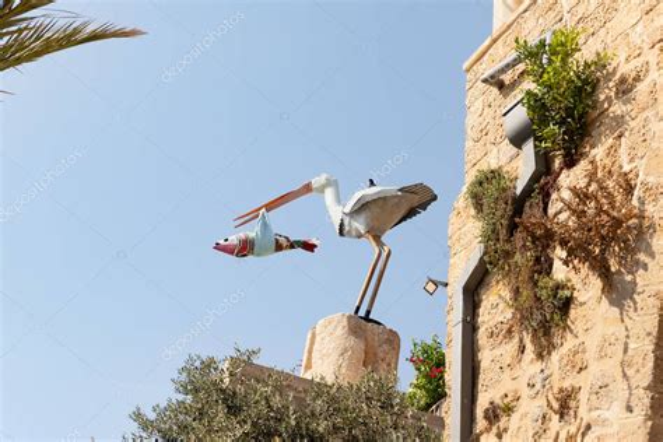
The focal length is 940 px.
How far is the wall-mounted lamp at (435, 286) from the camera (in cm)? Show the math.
Endpoints: (425, 281), (446, 287)
Physical span ≈ 26.6 cm
Span in the image = √((446 - 425)² + (287 - 281)²) = 22 px
Depth = focal length × physical span / span in the image = 940 × 26.6 / 22 = 1136.5 cm
